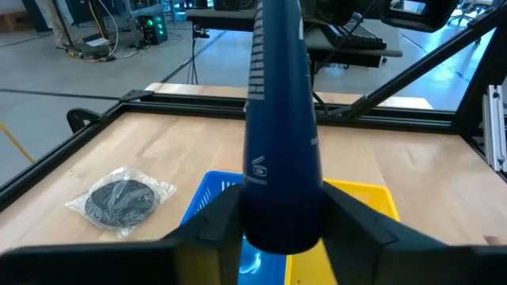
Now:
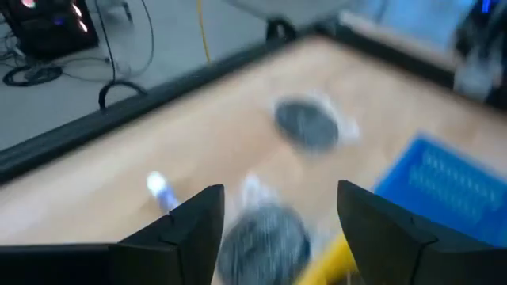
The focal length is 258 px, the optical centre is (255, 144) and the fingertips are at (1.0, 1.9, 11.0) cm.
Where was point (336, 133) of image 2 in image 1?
[153, 198]
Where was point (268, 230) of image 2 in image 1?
out of view
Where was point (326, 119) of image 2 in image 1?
[143, 189]
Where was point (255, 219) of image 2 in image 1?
out of view
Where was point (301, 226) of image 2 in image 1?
out of view
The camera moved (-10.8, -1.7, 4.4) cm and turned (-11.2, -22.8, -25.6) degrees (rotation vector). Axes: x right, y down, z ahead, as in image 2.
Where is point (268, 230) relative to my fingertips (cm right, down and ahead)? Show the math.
Same point in image 1: out of view, so can't triangulate
Estimated depth ≈ 23.9 cm
Right of the camera = (x - centre x) * depth / focal length = (268 - 255) * 23.9 / 258 = 1.2 cm
Down from the camera = (y - centre y) * depth / focal length = (230 - 144) * 23.9 / 258 = 8.0 cm
Offset = (right, down, depth) - fingertips = (1.2, 8.0, 23.9) - (1.0, 1.9, 11.0) = (0.2, 6.1, 12.9) cm
Is that point where the fingertips would close? no
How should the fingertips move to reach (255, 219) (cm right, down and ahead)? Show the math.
Same point in image 1: out of view, so can't triangulate
Estimated depth ≈ 24.7 cm
Right of the camera = (x - centre x) * depth / focal length = (255 - 255) * 24.7 / 258 = 0.0 cm
Down from the camera = (y - centre y) * depth / focal length = (219 - 144) * 24.7 / 258 = 7.2 cm
Offset = (right, down, depth) - fingertips = (0.0, 7.2, 24.7) - (1.0, 1.9, 11.0) = (-1.0, 5.3, 13.7) cm
Is that point where the fingertips would close? no
